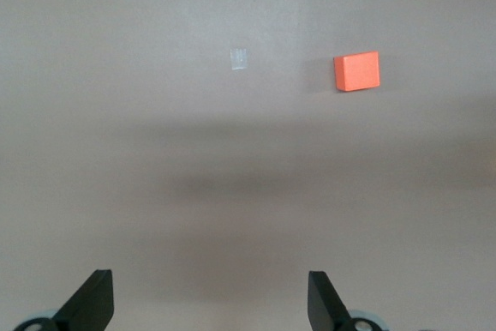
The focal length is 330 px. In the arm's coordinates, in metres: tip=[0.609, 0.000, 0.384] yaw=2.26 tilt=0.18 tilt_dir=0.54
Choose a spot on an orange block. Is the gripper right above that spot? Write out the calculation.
Orange block: pixel (358, 71)
Where the gripper would land: (232, 127)
Gap right in the image ≈ 0.182 m
Gap up in the image ≈ 0.087 m
Image right, in the arm's axes = (cos(yaw), sin(yaw)) = (cos(2.26), sin(2.26)) = (-0.636, 0.772)
Image up, in the arm's axes = (-sin(yaw), cos(yaw)) = (-0.772, -0.636)
Move = gap right × image right + gap up × image up = 0.182 × (-0.636, 0.772) + 0.087 × (-0.772, -0.636) = (-0.183, 0.085) m
New position = tip + move = (0.609, 0.000) + (-0.183, 0.085) = (0.426, 0.085) m
Distance to move = √((-0.183)² + 0.085²) = 0.202 m
Lined up (within 0.02 m)? 0.202 ≥ 0.02, so no
